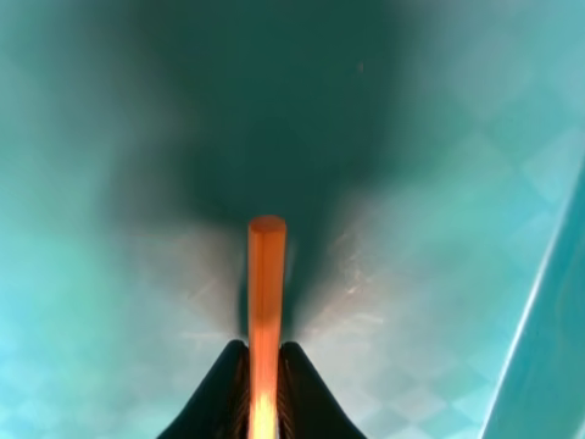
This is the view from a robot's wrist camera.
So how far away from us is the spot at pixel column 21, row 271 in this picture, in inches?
Approximately 4 in
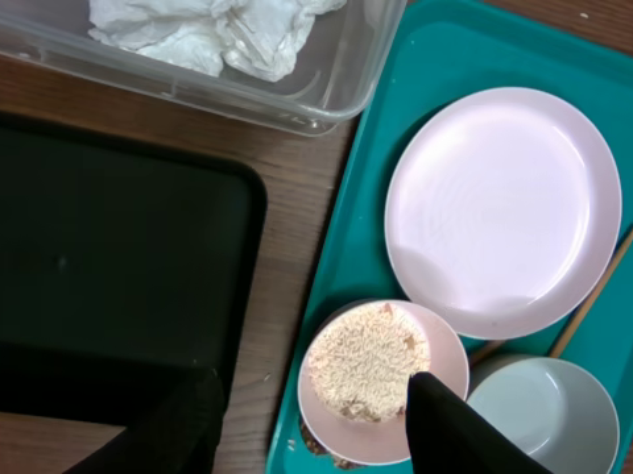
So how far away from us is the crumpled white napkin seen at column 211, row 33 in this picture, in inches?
Approximately 10 in
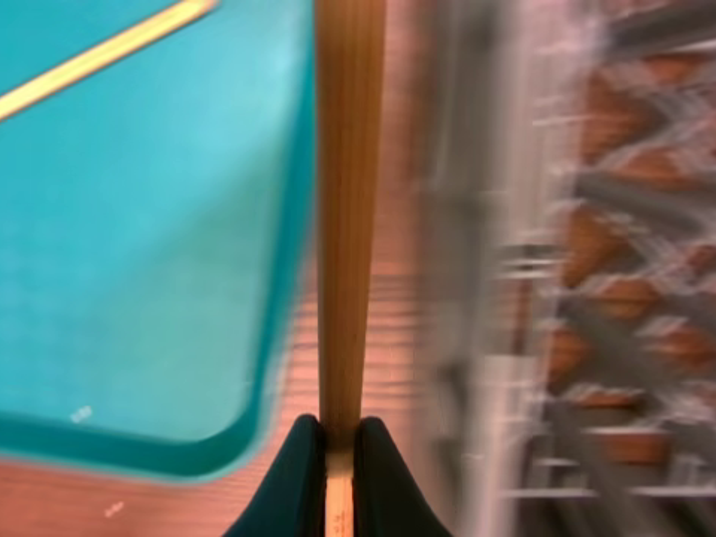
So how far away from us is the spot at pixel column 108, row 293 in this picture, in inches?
Approximately 9 in
